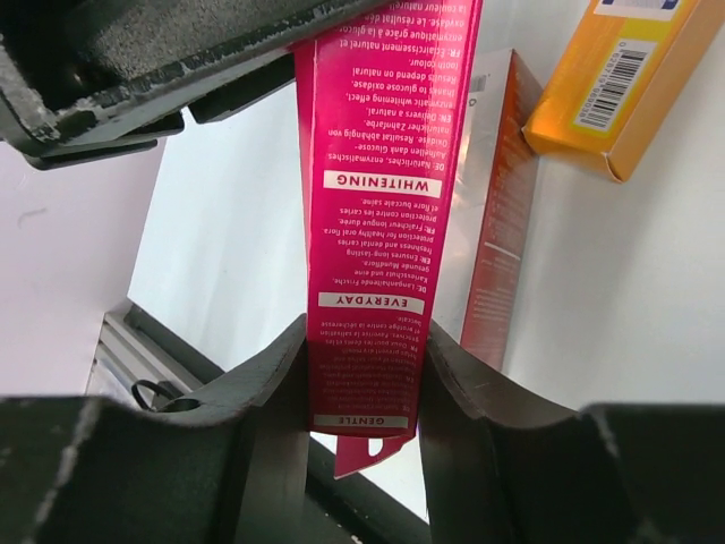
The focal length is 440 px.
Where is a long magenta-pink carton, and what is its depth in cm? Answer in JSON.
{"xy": [381, 79], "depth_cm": 8.8}
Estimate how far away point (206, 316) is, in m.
0.476
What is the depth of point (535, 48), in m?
0.275
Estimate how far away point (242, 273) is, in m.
0.442
